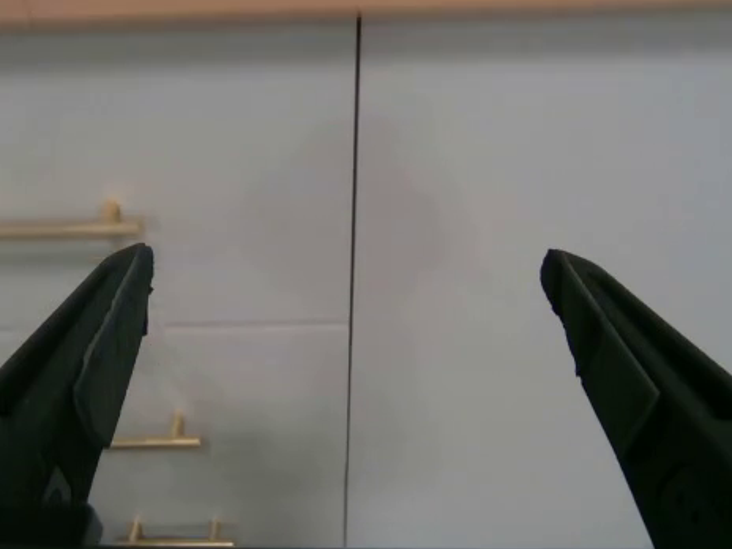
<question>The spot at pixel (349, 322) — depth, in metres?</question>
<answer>~0.406 m</answer>
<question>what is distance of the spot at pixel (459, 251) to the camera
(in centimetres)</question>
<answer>~37.0 cm</answer>
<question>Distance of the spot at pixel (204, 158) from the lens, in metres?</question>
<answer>~0.296 m</answer>
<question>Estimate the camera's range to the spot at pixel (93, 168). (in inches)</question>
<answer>~11.4 in</answer>
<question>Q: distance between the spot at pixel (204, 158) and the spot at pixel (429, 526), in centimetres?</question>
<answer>~58.8 cm</answer>
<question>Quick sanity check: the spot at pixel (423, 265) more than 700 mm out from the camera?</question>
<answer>No</answer>
